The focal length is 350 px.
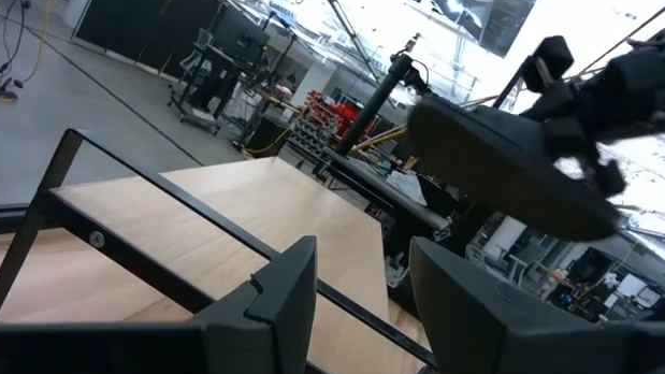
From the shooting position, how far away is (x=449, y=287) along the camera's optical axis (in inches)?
3.02

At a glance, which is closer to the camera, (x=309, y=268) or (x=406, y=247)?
(x=309, y=268)

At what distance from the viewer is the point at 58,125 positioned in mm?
2576

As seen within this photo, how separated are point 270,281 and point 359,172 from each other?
3.487ft

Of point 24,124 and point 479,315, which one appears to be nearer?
point 479,315

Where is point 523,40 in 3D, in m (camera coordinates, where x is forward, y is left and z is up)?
(3.248, -1.793, 1.376)

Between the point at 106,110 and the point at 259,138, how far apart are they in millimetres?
1953

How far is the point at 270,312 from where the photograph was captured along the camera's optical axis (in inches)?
2.37

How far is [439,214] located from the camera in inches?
50.76

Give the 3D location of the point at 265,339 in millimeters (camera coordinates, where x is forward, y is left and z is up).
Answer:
(52, 10, -23)

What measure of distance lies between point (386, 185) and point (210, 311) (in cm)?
106.1

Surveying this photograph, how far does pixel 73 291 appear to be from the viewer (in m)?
0.29

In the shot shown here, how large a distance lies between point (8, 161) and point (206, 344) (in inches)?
101.70

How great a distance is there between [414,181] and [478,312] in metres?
1.34

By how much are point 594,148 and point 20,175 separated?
248.4cm

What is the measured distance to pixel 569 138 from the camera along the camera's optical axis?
0.34 m

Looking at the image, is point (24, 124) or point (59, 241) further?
point (24, 124)

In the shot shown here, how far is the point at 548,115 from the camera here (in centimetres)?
36.1

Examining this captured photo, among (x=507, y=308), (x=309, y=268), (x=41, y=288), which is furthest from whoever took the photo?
(x=41, y=288)

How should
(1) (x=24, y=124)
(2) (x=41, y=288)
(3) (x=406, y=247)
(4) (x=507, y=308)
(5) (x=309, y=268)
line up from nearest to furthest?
(4) (x=507, y=308)
(5) (x=309, y=268)
(2) (x=41, y=288)
(3) (x=406, y=247)
(1) (x=24, y=124)

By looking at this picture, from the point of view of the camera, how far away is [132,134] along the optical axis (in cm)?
320.3

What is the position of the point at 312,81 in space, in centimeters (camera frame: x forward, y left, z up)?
(466.8, 27.5, 141.4)

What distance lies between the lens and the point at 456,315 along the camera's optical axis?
7.4 centimetres
